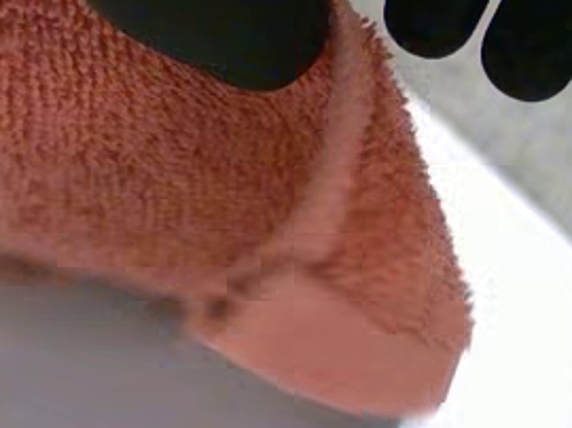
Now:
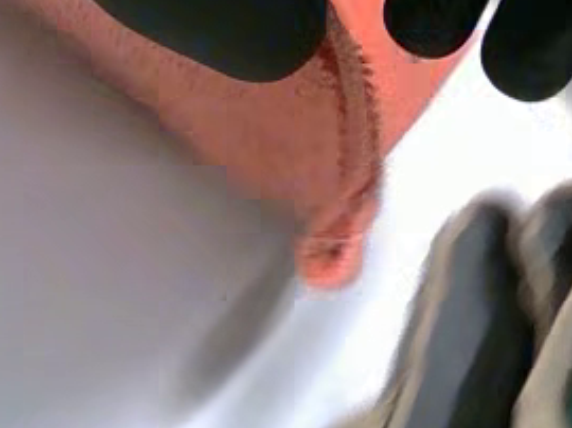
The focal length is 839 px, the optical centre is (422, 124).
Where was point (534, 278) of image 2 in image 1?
out of view
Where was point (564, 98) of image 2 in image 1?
out of view
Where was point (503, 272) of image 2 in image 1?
out of view
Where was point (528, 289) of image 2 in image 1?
out of view
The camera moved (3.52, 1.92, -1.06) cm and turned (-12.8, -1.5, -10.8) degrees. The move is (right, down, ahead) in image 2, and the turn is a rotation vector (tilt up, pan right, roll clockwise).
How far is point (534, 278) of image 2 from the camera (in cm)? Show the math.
Same point in image 1: out of view, so can't triangulate
Depth by eye ≈ 27.6 cm
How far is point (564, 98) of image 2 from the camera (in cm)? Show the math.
Same point in image 1: out of view, so can't triangulate
Depth by eye ≈ 59.4 cm
